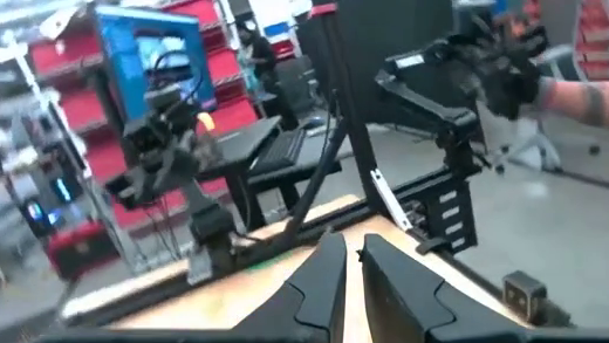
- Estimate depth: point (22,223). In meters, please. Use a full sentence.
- From the viewpoint of this photo, point (22,223) is 3.666 m away.
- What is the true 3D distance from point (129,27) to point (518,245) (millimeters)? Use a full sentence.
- The estimated distance from point (518,245) to point (129,27) is 2079 mm.
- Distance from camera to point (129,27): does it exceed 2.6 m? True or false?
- false
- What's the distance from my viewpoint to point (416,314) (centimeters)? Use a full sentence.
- From the lens, point (416,314) is about 6.5 cm away.
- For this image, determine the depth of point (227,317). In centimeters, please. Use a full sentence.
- Point (227,317) has a depth from the camera of 68.6 cm.
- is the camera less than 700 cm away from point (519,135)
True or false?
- true
